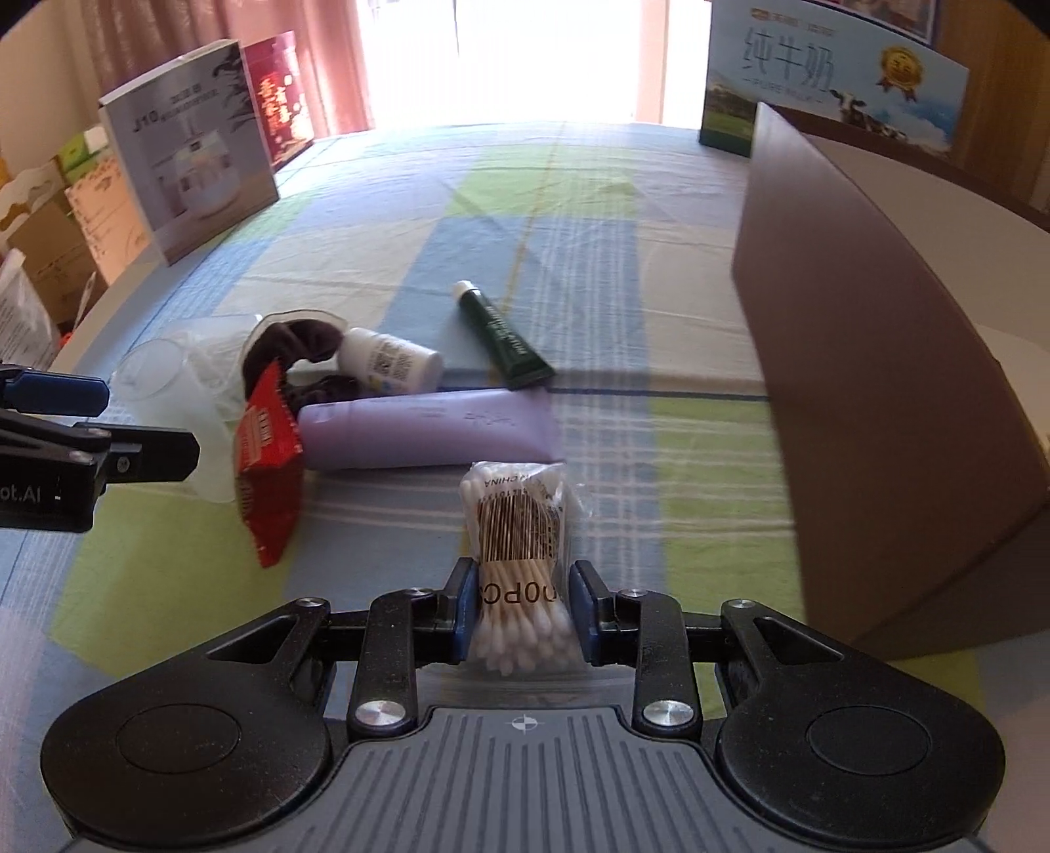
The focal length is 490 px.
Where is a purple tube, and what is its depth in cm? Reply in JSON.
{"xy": [493, 424], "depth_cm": 19.9}
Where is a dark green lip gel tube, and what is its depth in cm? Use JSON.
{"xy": [519, 362], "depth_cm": 22.3}
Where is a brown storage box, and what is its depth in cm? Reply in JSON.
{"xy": [917, 469], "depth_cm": 9.4}
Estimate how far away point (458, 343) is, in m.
0.24
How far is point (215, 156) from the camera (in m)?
0.31
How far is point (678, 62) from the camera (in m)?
1.06
